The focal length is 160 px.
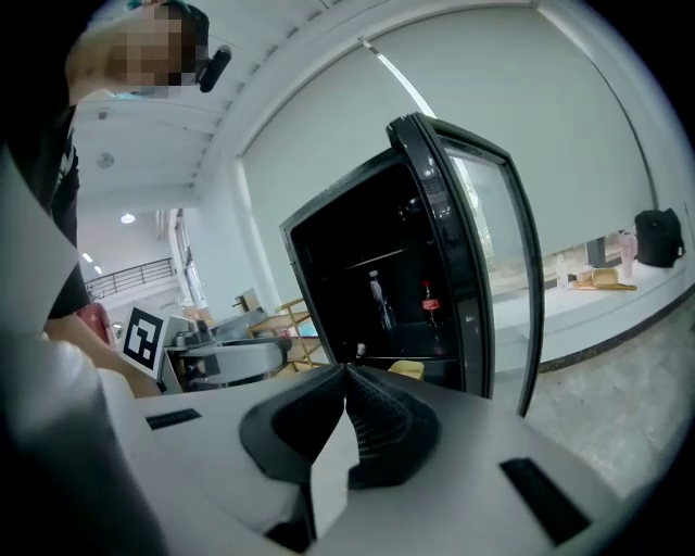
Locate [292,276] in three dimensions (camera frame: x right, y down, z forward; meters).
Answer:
(-0.499, -0.031, 1.467)

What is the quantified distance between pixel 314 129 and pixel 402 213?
51.90 inches

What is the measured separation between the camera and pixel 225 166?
4.544ft

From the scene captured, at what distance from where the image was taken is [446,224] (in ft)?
0.599

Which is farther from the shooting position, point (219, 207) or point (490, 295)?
point (219, 207)

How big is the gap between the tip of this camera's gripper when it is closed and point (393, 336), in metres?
0.539

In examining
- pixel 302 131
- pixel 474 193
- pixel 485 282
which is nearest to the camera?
pixel 485 282

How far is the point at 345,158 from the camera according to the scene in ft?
3.181

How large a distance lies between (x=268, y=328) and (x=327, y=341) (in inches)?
31.07

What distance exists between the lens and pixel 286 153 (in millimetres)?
1182

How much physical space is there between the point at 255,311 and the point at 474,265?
160.4 centimetres

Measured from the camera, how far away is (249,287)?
156.8 centimetres

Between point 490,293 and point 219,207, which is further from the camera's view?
point 219,207

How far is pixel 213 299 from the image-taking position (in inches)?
93.30

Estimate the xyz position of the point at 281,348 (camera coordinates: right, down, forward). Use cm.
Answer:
(-6.5, 6.8, 15.0)

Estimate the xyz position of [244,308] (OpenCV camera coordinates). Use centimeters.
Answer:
(-106.7, 30.7, 154.3)

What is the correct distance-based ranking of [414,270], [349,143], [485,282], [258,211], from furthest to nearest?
[258,211]
[349,143]
[414,270]
[485,282]

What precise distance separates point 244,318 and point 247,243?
0.736 metres

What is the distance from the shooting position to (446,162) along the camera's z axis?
157 millimetres

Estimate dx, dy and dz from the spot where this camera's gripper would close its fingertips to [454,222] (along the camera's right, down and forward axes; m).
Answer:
(0.138, -0.123, 0.066)

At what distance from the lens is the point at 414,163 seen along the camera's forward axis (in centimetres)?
18.6

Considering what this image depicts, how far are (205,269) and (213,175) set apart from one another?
60.62 inches

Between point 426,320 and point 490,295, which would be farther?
point 426,320

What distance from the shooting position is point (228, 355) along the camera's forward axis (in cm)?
12.4

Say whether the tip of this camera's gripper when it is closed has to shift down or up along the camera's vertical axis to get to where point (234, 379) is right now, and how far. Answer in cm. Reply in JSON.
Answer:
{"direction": "down", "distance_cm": 4.1}

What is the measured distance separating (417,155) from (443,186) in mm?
57

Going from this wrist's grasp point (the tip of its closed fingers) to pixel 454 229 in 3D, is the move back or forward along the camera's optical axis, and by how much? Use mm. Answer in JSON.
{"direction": "forward", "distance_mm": 70}
